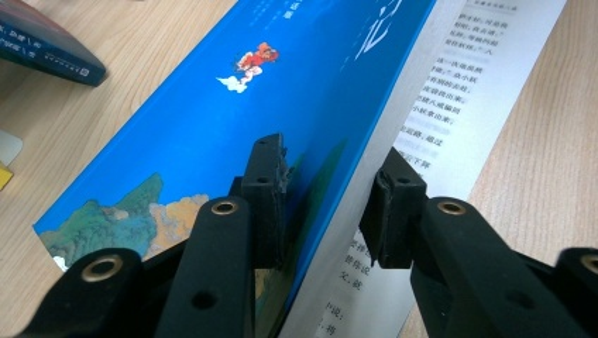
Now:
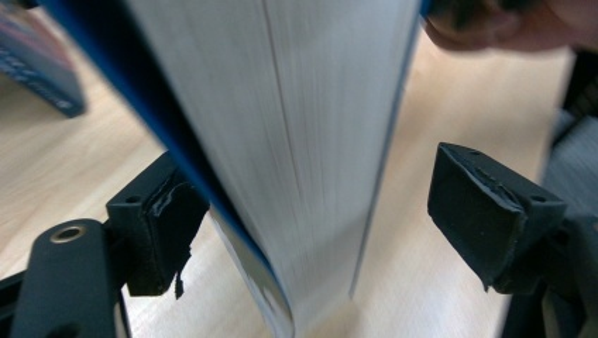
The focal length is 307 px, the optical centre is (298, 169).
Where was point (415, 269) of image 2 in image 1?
[530, 123]
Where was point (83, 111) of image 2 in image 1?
[108, 74]
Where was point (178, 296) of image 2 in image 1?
hidden
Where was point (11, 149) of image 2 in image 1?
[61, 134]
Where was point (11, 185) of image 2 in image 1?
[81, 166]
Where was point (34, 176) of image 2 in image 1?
[97, 152]
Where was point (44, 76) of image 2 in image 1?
[54, 45]
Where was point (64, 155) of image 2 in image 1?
[113, 124]
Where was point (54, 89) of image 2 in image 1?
[69, 57]
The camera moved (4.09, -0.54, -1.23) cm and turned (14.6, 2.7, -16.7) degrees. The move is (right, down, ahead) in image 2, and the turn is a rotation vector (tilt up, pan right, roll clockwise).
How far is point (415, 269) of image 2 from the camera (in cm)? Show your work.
In image 1: (530, 123)
Lens distortion: small
Without the rotation = (530, 123) rotated by (-14.6, -2.7, 16.7) degrees = (505, 267)
Disparity in x = 505 - 415 = 90 px
Pixels from centre = 505 - 298 = 207 px
Depth = (focal length * move right - pixels from centre * move ahead) / disparity = (307 * 4.09 - 207 * (-1.23)) / 90 = (1255.63 - (-254.61)) / 90 = 1510.24 / 90 = 16.8 cm
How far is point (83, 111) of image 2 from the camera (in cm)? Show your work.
In image 1: (108, 74)
Lens distortion: small
Without the rotation = (108, 74) rotated by (-14.6, -2.7, 16.7) degrees = (124, 103)
Disparity in x = 124 - 83 = 41 px
Pixels from centre = 124 - 298 = -174 px
Depth = (focal length * move right - pixels from centre * move ahead) / disparity = (307 * 4.09 - (-174) * (-1.23)) / 41 = (1255.63 - 214.02) / 41 = 1041.61 / 41 = 25.4 cm
